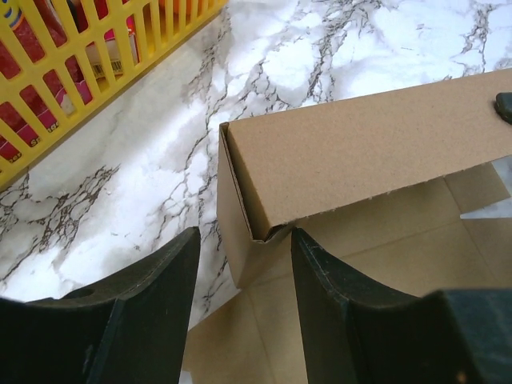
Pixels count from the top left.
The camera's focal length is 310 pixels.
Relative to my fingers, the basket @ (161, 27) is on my left.
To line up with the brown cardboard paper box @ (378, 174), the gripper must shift right.
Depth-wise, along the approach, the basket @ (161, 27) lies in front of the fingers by 6.7 inches.
